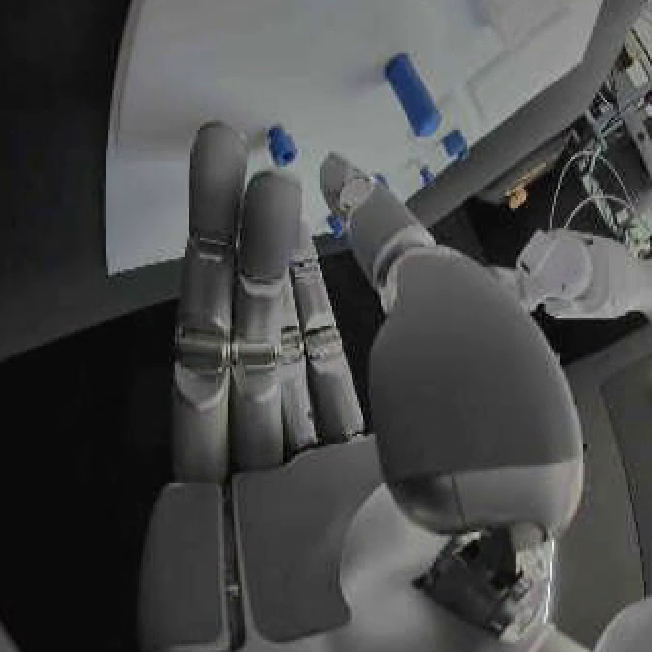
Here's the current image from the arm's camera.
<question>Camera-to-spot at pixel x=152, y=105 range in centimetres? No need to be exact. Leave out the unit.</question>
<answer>8</answer>
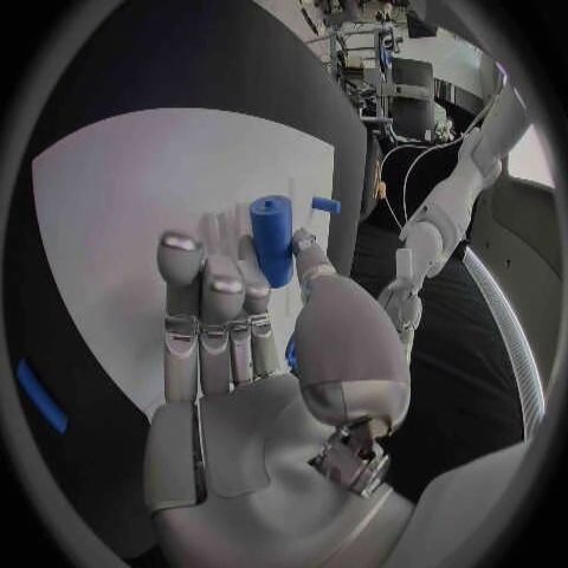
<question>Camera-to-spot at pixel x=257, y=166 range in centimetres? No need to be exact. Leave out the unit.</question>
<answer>14</answer>
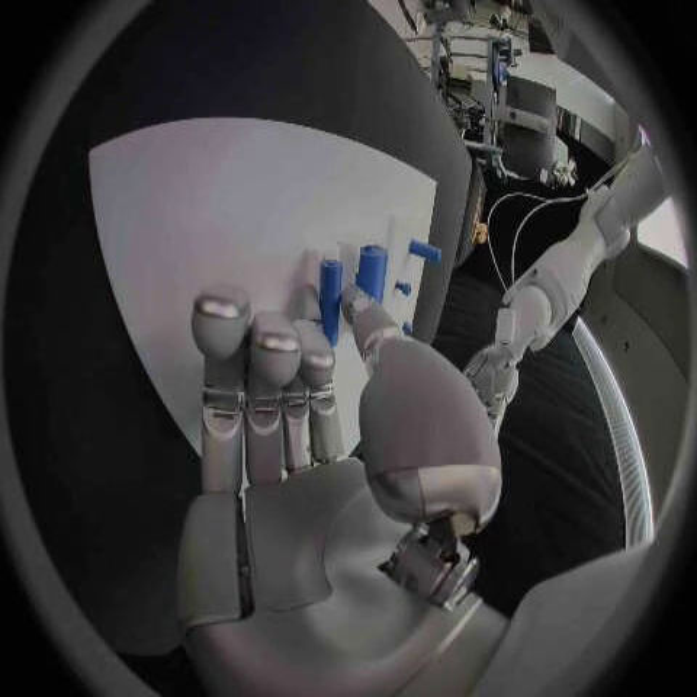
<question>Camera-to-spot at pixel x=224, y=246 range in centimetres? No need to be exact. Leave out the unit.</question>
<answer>8</answer>
